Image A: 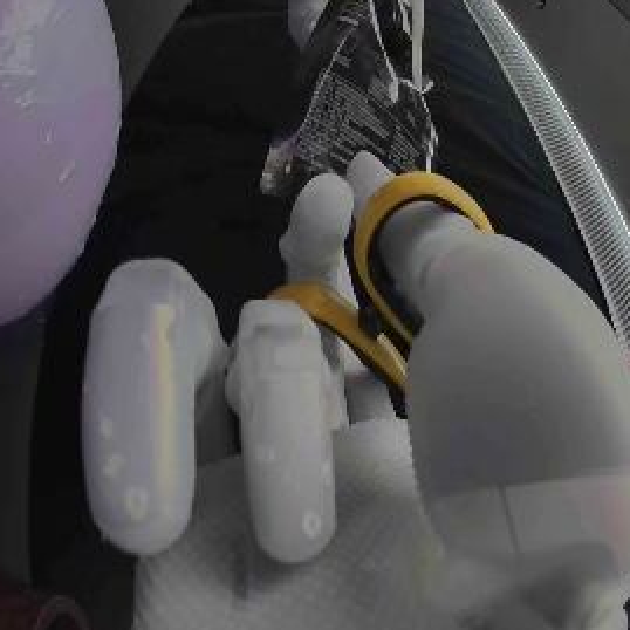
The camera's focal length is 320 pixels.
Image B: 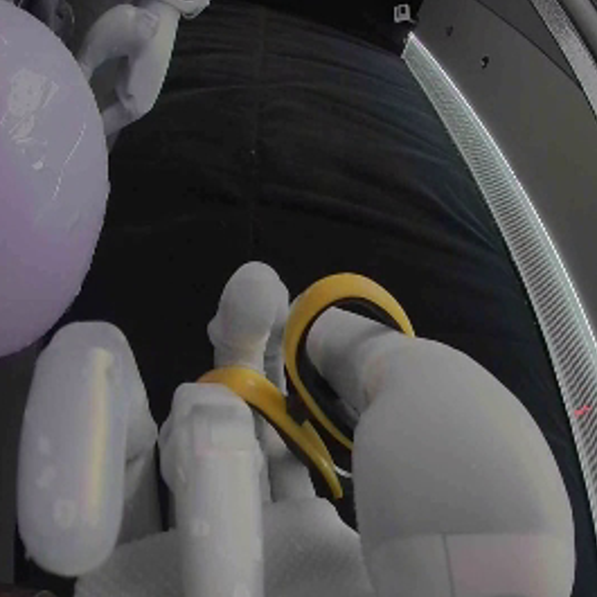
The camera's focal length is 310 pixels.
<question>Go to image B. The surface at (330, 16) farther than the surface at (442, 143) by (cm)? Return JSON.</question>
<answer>{"value_cm": 56.8}</answer>
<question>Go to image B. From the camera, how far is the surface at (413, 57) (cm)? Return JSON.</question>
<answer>{"value_cm": 231.9}</answer>
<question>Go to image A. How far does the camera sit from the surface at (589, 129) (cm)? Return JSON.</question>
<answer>{"value_cm": 99.6}</answer>
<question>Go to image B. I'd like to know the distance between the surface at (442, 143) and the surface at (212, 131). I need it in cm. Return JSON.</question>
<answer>{"value_cm": 142.5}</answer>
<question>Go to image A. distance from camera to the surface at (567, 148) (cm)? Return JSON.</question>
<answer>{"value_cm": 112.2}</answer>
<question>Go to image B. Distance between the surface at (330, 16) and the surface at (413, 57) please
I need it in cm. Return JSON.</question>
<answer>{"value_cm": 77.9}</answer>
